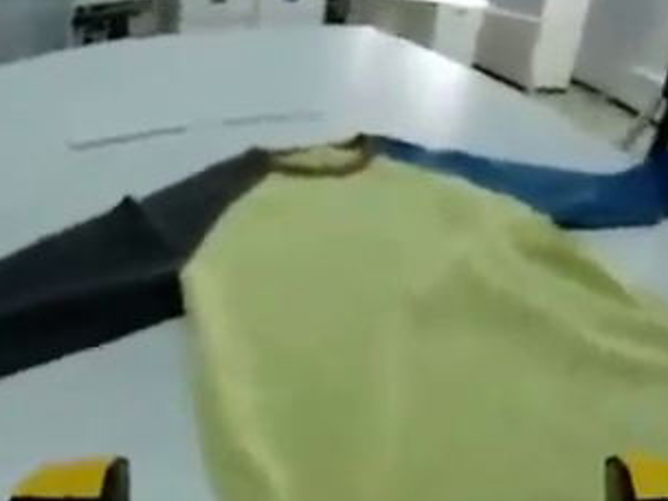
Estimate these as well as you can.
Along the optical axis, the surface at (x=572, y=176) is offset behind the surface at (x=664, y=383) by 25 cm.
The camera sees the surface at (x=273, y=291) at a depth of 29 cm.
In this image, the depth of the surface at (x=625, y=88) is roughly 397 cm.
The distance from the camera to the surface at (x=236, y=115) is 54 cm.
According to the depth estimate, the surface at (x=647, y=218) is 43 cm from the camera.
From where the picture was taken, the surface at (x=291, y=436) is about 21 cm away.
